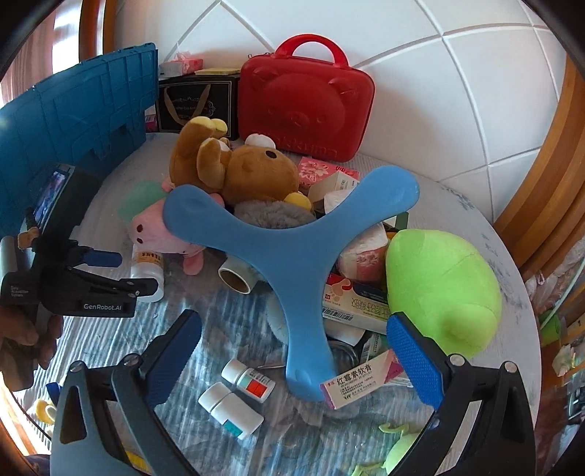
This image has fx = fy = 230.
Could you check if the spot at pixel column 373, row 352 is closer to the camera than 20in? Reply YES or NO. YES
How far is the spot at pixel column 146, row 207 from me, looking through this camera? 252mm
